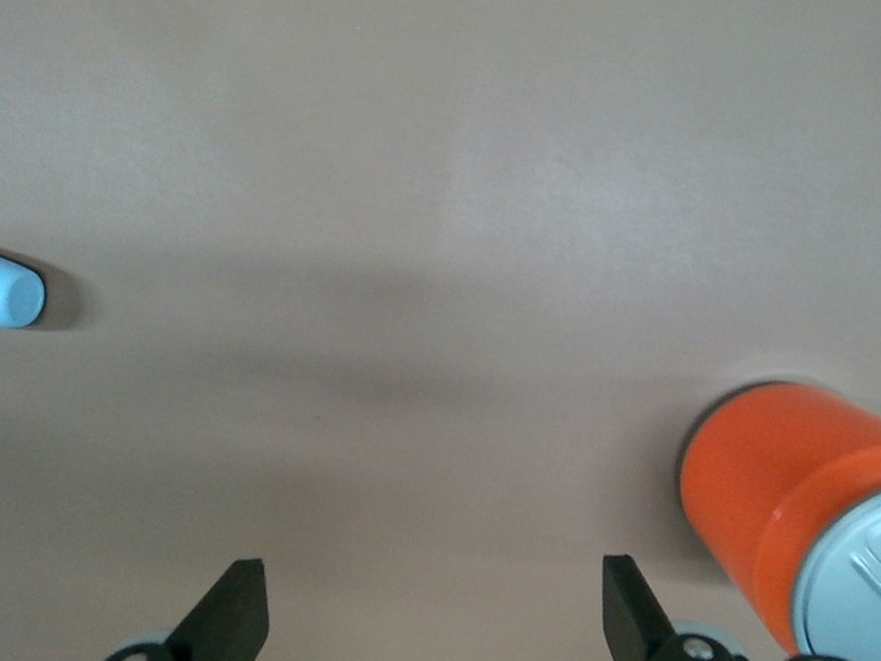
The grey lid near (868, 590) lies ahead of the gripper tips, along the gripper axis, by 17 cm.
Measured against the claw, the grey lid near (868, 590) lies right.
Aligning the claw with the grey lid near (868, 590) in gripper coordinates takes 25 cm to the right and 10 cm down.
